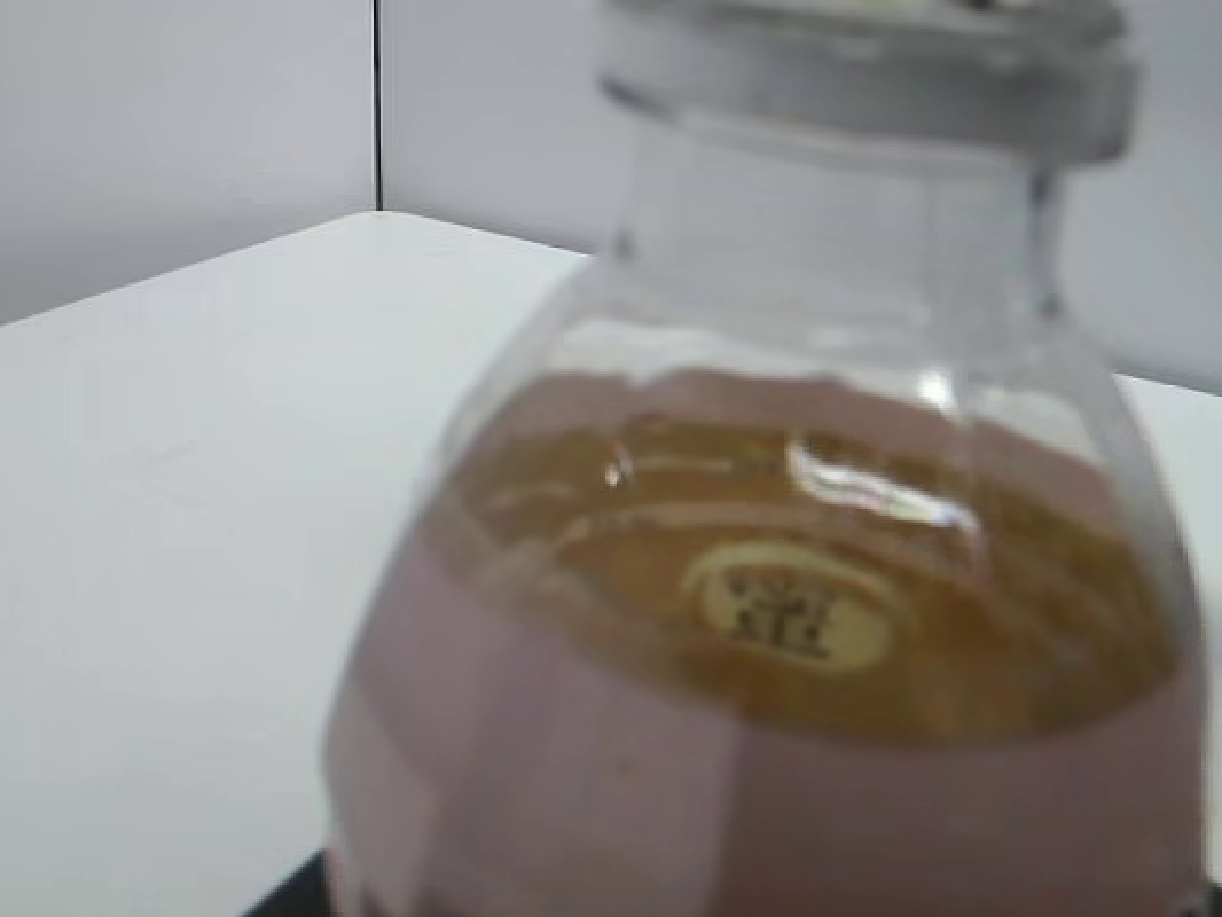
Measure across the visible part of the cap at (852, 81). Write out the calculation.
Actual size ≈ 23.9 cm
Opposite edges: (604, 81), (1136, 81)
Size in the image = 1136 − 604 = 532 px
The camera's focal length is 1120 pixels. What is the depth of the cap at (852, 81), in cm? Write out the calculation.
Distance = focal length × actual size / size in the image = 1120 × 23.9 / 532 = 50.3 cm
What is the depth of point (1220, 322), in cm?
47.9
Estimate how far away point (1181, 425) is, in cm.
45.2
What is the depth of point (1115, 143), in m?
0.479
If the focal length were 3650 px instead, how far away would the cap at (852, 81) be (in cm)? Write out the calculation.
Distance = focal length × actual size / size in the image = 3650 × 23.9 / 532 = 164.0 cm
